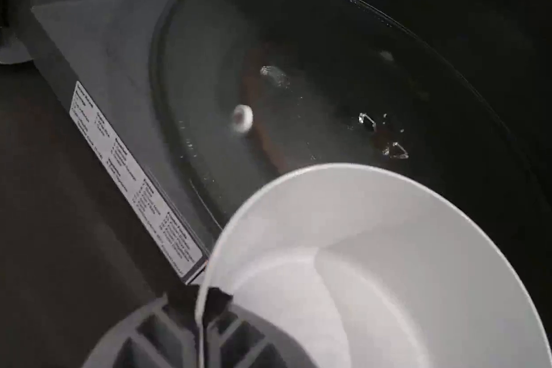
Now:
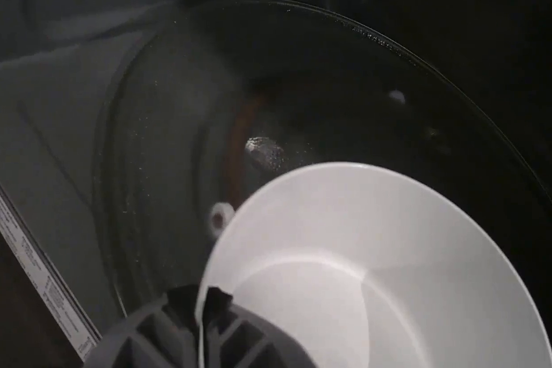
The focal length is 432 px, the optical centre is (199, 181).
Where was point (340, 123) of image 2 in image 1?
[336, 68]
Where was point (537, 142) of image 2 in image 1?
[509, 101]
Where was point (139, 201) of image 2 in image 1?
[182, 94]
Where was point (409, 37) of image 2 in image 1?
[400, 13]
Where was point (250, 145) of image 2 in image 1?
[264, 71]
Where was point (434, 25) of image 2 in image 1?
[421, 2]
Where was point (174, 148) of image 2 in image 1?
[206, 66]
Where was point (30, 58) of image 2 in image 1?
[97, 0]
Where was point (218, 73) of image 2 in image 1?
[239, 21]
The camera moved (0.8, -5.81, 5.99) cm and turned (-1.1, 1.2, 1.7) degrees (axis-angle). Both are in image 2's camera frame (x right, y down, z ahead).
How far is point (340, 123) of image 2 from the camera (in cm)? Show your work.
Match in image 1: (336, 68)
Lens distortion: small
Corrected for the turn = (336, 68) rotated by (1.1, -1.2, -1.7) degrees = (323, 56)
Disparity in y = 56 - 123 = -67 px
Pixels from centre = 56 - 181 = -125 px
Depth = (focal length × move down - pixels from centre × move ahead) / disparity = (432 × (-5.81) - (-125) × 5.99) / (-67) = (-2509.92 - (-748.75)) / (-67) = -1761.17 / (-67) = 26.3 cm
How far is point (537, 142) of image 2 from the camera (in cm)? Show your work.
Match in image 1: (509, 101)
Lens distortion: too large to triangulate
Depth by eye ≈ 30.9 cm
